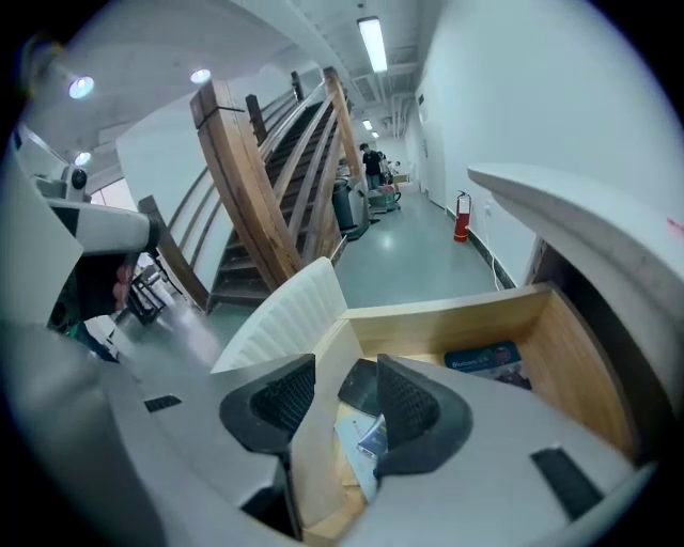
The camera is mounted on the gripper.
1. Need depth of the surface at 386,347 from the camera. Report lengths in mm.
207 millimeters
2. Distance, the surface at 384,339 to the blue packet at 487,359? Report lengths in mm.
157 millimeters
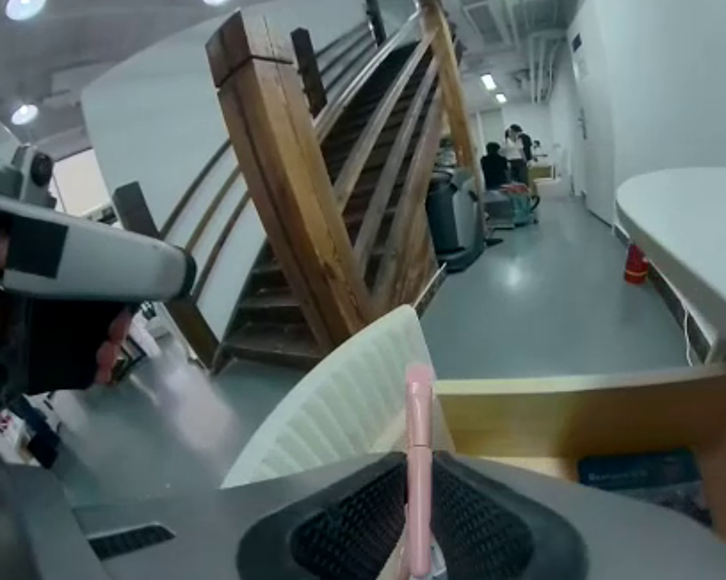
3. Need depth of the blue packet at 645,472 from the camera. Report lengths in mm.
119 millimeters
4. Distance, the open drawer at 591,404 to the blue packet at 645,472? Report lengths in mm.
99 millimeters
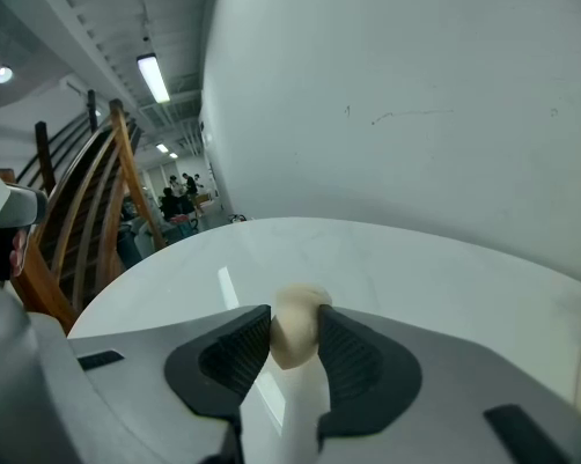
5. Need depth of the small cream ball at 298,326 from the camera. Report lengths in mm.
109 millimeters
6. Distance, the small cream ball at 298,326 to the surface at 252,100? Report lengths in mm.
882 millimeters
